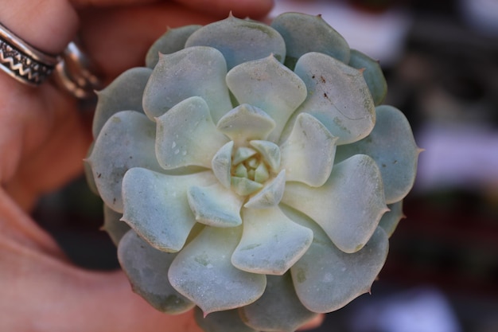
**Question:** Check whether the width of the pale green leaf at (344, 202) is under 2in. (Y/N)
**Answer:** Y.

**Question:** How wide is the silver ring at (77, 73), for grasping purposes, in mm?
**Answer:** 17mm.

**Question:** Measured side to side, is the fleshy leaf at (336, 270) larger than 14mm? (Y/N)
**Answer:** Y.

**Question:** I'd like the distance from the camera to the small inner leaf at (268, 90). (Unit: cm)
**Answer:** 19.4cm.

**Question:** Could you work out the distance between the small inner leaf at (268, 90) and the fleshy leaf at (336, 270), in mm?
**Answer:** 46mm.

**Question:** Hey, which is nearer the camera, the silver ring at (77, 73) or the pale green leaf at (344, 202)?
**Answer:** The pale green leaf.

